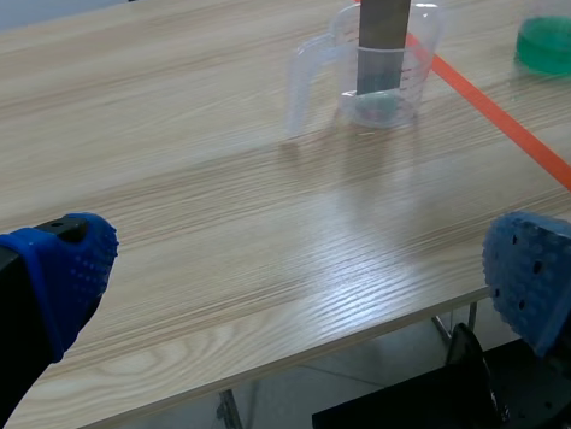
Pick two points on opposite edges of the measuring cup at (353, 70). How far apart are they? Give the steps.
Physical size ≈ 11.5 cm
Opposite edges: (289, 70), (428, 70)
Size in pixels = 428 - 289 = 139 px
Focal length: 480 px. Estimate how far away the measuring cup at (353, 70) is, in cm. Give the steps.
Depth = focal length × physical size / size in pixels = 480 × 11.5 / 139 = 39.7 cm
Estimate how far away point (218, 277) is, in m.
0.337
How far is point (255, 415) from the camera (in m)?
0.988
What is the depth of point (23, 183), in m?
0.426
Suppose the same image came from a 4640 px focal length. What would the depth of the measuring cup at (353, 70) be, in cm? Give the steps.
Depth = focal length × physical size / size in pixels = 4640 × 11.5 / 139 = 383.9 cm
